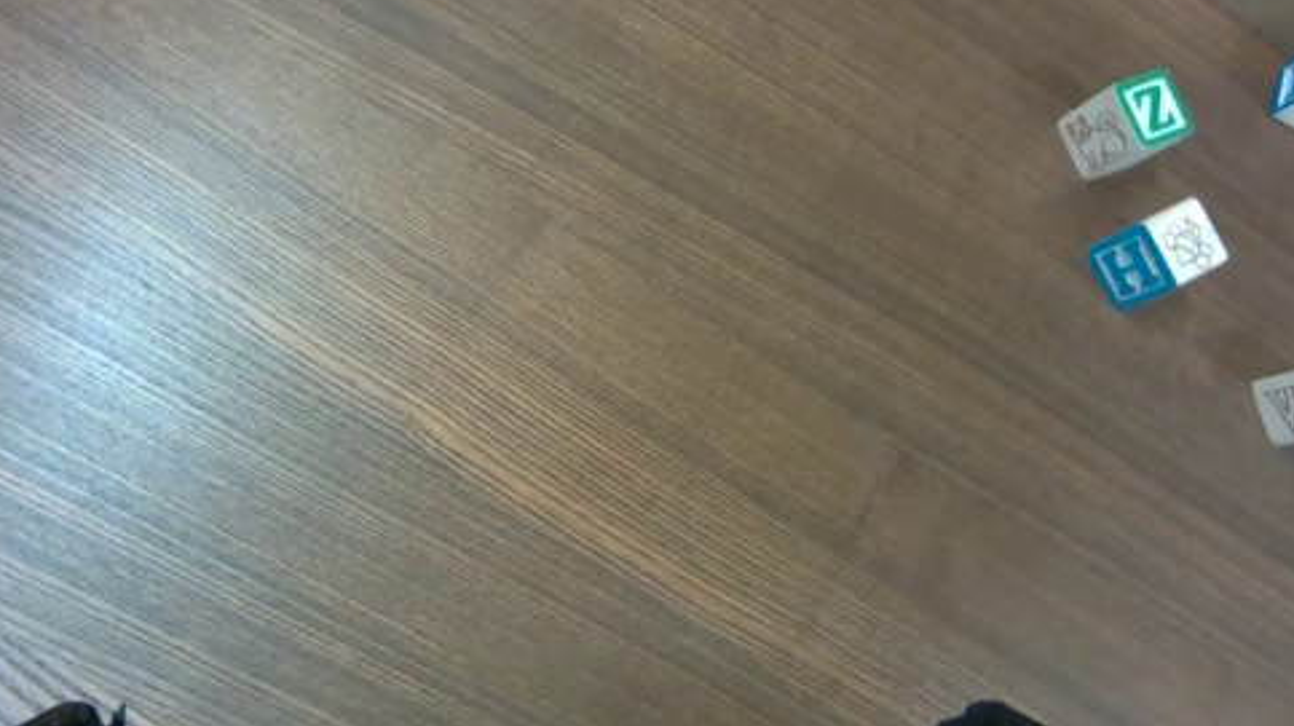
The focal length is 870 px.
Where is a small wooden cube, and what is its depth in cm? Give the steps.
Pixel: (1131, 119)
Endpoints: (1106, 88), (1141, 158)
Size in pixels = √((1141 - 1106)² + (158 - 88)²) = 78 px
Physical size ≈ 3.2 cm
Distance from the camera = focal length · physical size / size in pixels = 870 · 3.2 / 78 = 35.7 cm
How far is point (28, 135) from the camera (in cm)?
29.8
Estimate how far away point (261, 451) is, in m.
0.29
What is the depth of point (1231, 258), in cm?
38.9
